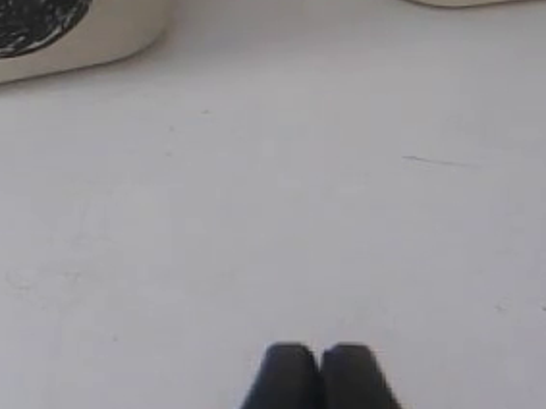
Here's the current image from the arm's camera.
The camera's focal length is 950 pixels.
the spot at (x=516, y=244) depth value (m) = 0.373
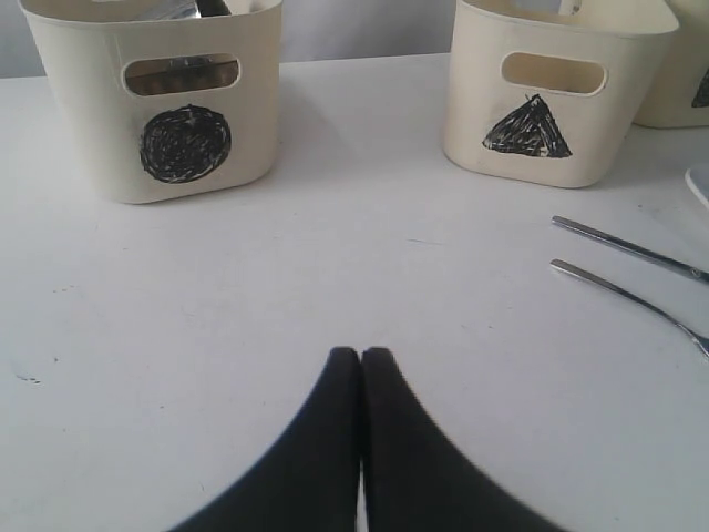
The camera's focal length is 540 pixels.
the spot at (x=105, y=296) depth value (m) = 0.343
